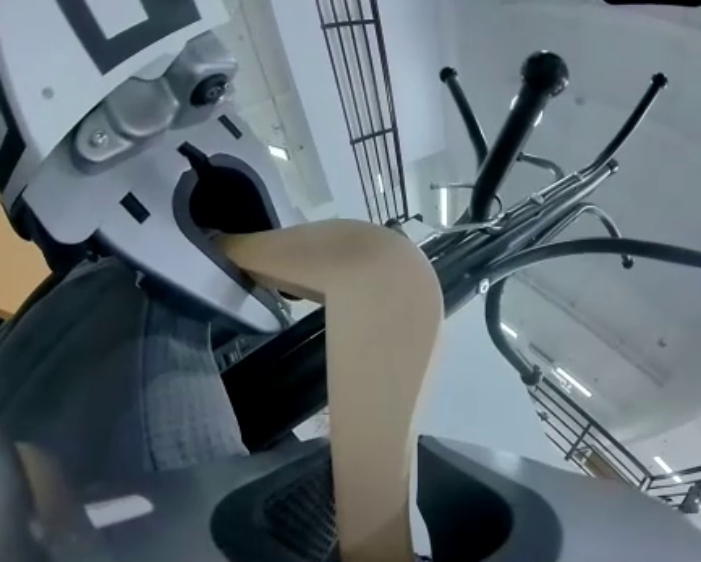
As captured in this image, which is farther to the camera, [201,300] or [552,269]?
[552,269]

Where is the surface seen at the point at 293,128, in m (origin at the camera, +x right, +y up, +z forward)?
(-0.902, 2.283, 3.514)

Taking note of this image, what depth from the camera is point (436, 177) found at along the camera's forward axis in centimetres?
463.1

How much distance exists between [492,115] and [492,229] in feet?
15.340

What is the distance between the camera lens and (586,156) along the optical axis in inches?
99.89

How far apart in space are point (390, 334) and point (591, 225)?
5025 millimetres

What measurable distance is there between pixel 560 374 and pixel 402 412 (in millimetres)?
6590

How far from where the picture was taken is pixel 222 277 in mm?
116

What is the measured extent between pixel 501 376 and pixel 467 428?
640 millimetres

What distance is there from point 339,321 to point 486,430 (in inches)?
91.60

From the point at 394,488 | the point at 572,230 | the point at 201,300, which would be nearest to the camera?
the point at 394,488

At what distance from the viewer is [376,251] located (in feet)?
0.368

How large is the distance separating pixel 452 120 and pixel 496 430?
4690 millimetres

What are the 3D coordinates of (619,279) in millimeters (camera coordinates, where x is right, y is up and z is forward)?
(4539, 225, 2702)

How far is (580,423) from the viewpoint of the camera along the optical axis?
2342 millimetres

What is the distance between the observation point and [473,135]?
229mm

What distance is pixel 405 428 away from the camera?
0.080 m

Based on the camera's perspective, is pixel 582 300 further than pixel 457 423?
Yes

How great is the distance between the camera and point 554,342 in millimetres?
4279

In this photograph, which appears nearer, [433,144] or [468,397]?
[468,397]

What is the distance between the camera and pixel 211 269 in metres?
0.111

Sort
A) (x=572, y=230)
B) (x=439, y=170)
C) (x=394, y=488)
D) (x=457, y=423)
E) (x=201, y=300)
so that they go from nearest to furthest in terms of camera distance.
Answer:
(x=394, y=488), (x=201, y=300), (x=457, y=423), (x=572, y=230), (x=439, y=170)

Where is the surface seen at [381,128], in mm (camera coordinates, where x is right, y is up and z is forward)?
(387, 2316, 3480)
